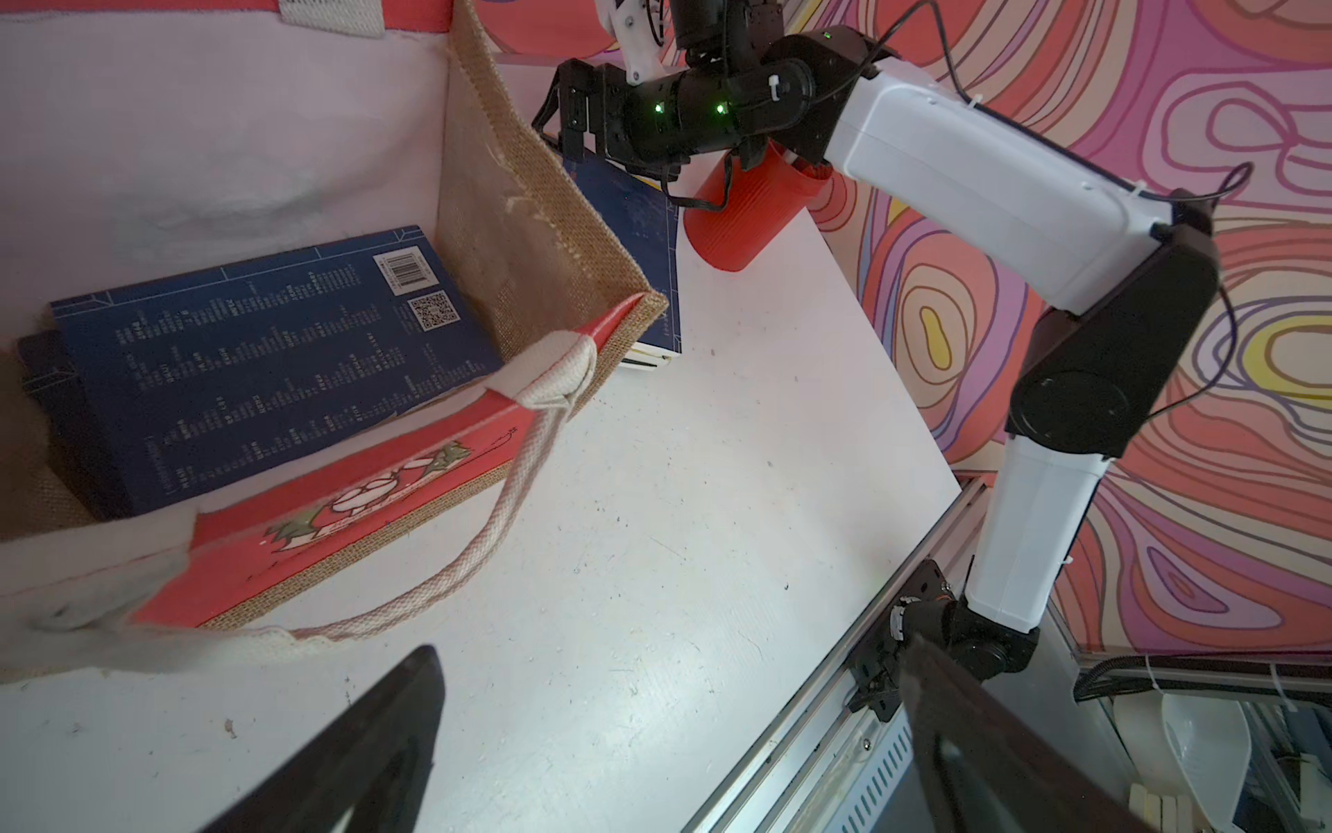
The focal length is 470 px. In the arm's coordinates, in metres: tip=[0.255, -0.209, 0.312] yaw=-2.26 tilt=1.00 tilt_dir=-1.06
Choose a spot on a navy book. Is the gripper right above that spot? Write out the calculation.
Navy book: at (233, 366)
Where the gripper would land: (463, 649)
Offset right in the image ~ -0.152 m
Offset up in the image ~ 0.134 m
Image right, in the arm's axes = (cos(yaw), sin(yaw)) = (cos(-2.26), sin(-2.26)) = (-0.636, -0.772)
Image up, in the arm's axes = (-sin(yaw), cos(yaw)) = (0.772, -0.636)
Move = offset right * image right + offset up * image up = -0.152 * (-0.636, -0.772) + 0.134 * (0.772, -0.636) = (0.200, 0.032) m
New position = tip + move = (0.255, -0.209) + (0.200, 0.032) = (0.455, -0.177) m
Length of the move = sqrt(0.200**2 + 0.032**2) = 0.203 m
Lined up (within 0.02 m)? 0.203 >= 0.02, so no
